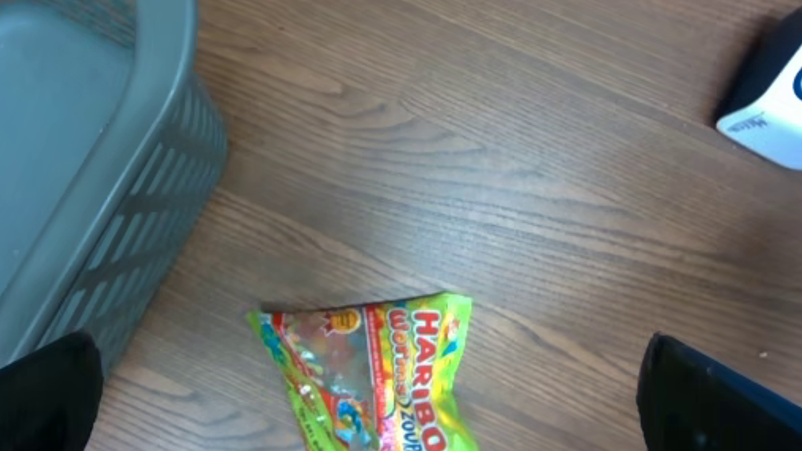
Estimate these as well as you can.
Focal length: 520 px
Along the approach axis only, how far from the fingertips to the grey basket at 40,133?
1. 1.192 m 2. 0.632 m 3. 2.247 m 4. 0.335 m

4. 0.335 m

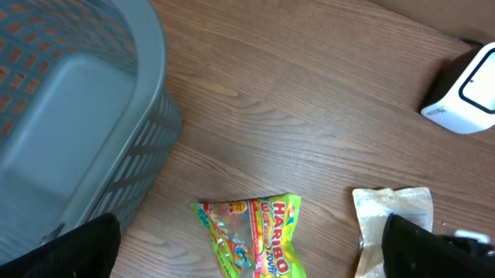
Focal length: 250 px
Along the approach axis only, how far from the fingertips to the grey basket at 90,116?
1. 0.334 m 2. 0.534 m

1. 0.334 m

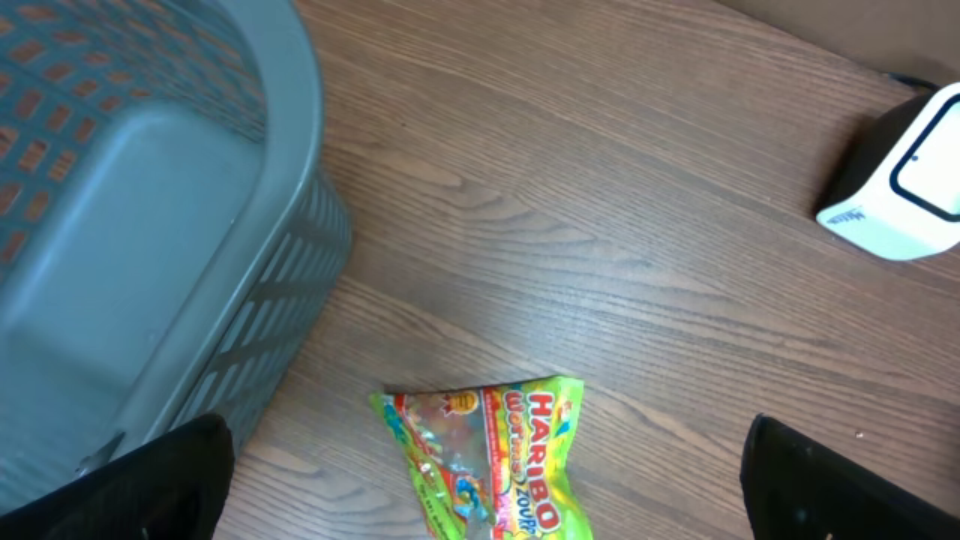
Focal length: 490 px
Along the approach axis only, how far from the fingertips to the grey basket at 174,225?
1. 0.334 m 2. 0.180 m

1. 0.334 m

